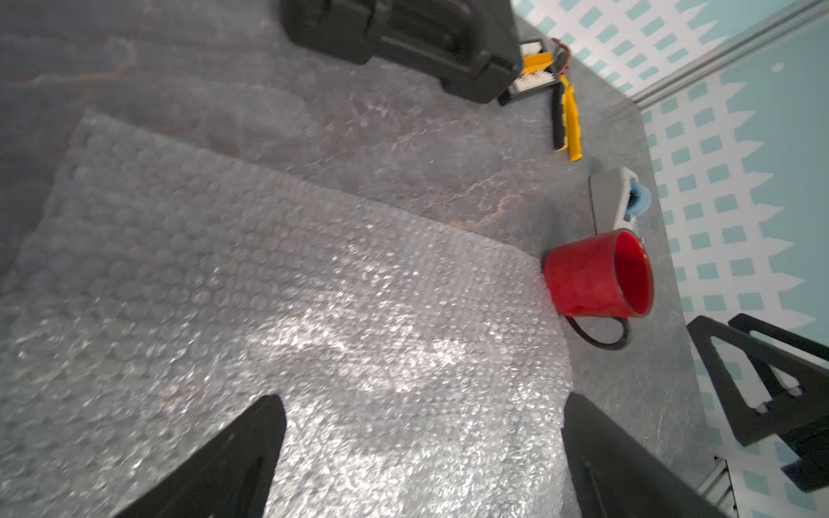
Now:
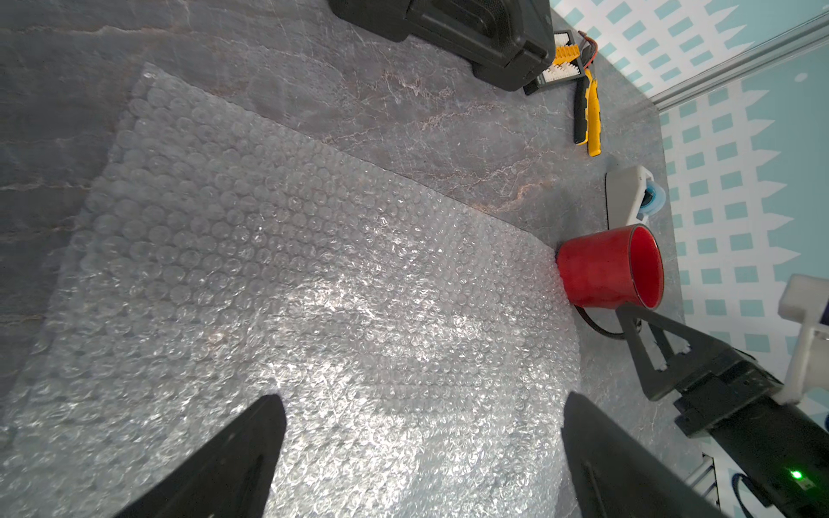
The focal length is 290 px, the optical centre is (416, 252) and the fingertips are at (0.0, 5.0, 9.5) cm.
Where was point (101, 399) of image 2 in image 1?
[37, 473]
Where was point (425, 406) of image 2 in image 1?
[406, 440]
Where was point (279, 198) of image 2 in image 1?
[236, 236]
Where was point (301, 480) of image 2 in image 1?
out of view
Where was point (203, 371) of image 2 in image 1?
[155, 429]
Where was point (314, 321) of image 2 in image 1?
[279, 362]
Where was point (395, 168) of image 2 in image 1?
[364, 192]
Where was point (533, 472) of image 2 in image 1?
[529, 500]
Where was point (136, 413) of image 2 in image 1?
[78, 485]
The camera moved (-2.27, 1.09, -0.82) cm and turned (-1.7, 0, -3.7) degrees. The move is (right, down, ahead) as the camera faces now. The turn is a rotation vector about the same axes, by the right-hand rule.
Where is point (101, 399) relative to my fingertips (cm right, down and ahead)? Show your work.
In image 1: (37, 473)
Lens distortion: small
With the camera's turn undone = (37, 473) rotated by (1.7, 0, 3.7) degrees = (32, 436)
Disparity in x = 32 - 101 = -69 px
Pixels from centre = 32 - 416 = -384 px
Depth = (focal length * move right - pixels from centre * move ahead) / disparity = (290 * (-2.27) - (-384) * (-0.82)) / (-69) = (-658.3 - 314.88) / (-69) = -973.18 / (-69) = 14.1 cm
Right of the camera ≈ -15.4 cm
Down from the camera ≈ 6.7 cm
Offset = (right, down, depth) - fingertips = (-15.4, 6.7, 14.1) - (0.0, 5.0, 9.5) = (-15.4, 1.7, 4.6) cm
Between the fingers? no
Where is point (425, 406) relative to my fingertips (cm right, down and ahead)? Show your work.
In image 1: (406, 440)
Lens distortion: small
With the camera's turn undone = (406, 440) rotated by (1.7, 0, 3.7) degrees = (395, 427)
Disparity in x = 395 - 425 = -30 px
Pixels from centre = 395 - 416 = -21 px
Depth = (focal length * move right - pixels from centre * move ahead) / disparity = (290 * (-2.27) - (-21) * (-0.82)) / (-30) = (-658.3 - 17.22) / (-30) = -675.52 / (-30) = 22.5 cm
Right of the camera ≈ 0.7 cm
Down from the camera ≈ 11.2 cm
Offset = (right, down, depth) - fingertips = (0.7, 11.2, 22.5) - (0.0, 5.0, 9.5) = (0.7, 6.2, 13.0) cm
Between the fingers? no
